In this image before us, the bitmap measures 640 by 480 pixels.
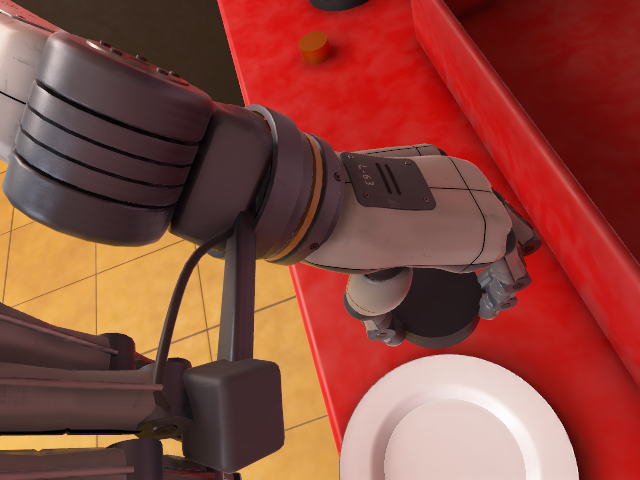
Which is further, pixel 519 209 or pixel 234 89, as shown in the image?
pixel 234 89

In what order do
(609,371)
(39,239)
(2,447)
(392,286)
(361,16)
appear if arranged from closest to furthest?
(392,286)
(609,371)
(361,16)
(2,447)
(39,239)

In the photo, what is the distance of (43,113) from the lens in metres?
0.168

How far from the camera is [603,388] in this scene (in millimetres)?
528

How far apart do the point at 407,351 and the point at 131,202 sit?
1.546 ft

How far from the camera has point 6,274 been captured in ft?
7.110

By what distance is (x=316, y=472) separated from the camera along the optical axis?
144.1 centimetres

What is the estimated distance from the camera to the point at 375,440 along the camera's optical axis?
0.547m

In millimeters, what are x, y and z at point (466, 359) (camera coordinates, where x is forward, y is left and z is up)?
(563, -152, -124)

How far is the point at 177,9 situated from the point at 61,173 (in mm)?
1724

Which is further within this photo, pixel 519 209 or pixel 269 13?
pixel 269 13

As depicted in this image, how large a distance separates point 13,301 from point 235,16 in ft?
5.206

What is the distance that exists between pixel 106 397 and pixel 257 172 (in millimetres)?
98

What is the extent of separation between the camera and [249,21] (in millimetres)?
1031

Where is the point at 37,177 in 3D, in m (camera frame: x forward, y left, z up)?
(0.170, 0.089, 0.020)

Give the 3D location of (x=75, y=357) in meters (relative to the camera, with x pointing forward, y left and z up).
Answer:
(0.153, 0.069, -0.033)

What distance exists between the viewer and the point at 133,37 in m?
1.735

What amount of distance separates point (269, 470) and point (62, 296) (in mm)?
1072

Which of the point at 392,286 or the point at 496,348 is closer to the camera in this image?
the point at 392,286

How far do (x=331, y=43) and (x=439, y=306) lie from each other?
2.310 feet

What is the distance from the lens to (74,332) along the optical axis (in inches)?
6.19

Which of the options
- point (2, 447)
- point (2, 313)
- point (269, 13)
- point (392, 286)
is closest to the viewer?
point (2, 313)

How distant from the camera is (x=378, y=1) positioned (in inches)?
37.63
